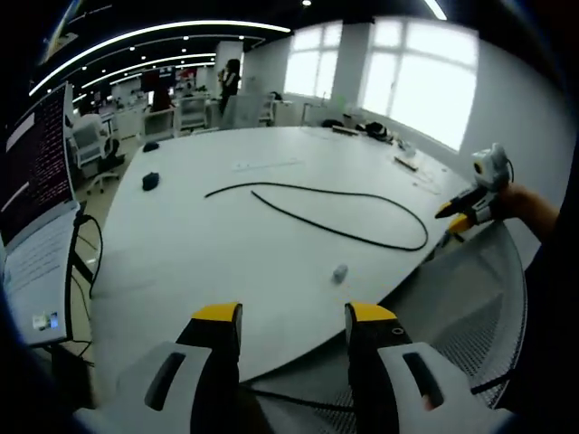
Prompt: Which has the lower depth value, the white table at (200,254) or the spot at (422,198)? Answer in JSON.
Response: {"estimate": "white table at (200,254)"}

Prompt: What's the depth to the spot at (325,185)? Report lengths in millimeters. Answer in JSON.
Response: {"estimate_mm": 618}

Prompt: Along the viewing direction, how far away is the spot at (258,175)? Report lengths in millimeters. Answer in JSON.
Response: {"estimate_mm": 614}

Prompt: Where along the depth axis is the spot at (206,65), counting from the camera? Report lengths in millimeters. Answer in JSON.
Response: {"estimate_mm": 4512}

Prompt: closest to cam between the spot at (381,102) and the spot at (370,326)? Answer in JSON.
Response: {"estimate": "spot at (370,326)"}

Prompt: In three-dimensional space, how far apart are the spot at (206,65) and the white table at (200,254)? Report lengths in millimeters. Answer in JSON.
Response: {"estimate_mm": 7308}

Prompt: In this picture, how far from the camera is the spot at (299,129)? Report lengths in millimeters. Answer in JSON.
Response: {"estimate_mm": 1236}

Prompt: How distant is the spot at (370,326) from the spot at (299,129)? Report lengths in millimeters. Answer in JSON.
Response: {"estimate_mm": 1339}

